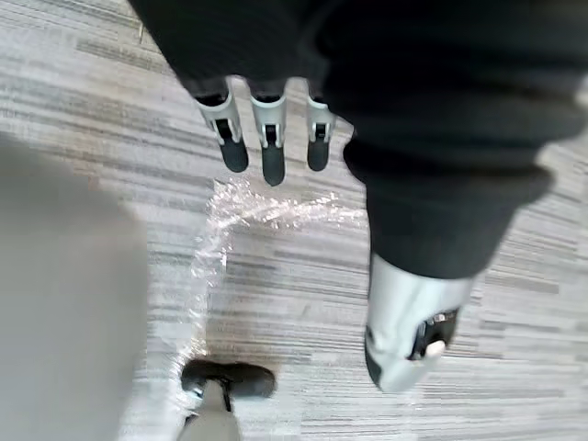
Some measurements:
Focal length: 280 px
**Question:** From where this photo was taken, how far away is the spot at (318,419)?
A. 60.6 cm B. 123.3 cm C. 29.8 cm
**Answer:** A. 60.6 cm

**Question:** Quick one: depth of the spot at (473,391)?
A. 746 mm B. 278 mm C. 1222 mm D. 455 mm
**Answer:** A. 746 mm

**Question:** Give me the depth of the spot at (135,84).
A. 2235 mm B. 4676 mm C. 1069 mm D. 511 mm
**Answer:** D. 511 mm

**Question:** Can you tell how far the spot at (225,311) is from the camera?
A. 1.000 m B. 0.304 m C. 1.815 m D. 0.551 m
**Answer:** D. 0.551 m

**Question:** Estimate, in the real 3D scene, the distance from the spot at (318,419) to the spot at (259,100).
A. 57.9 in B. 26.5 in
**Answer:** B. 26.5 in

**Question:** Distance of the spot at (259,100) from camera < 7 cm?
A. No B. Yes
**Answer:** A. No

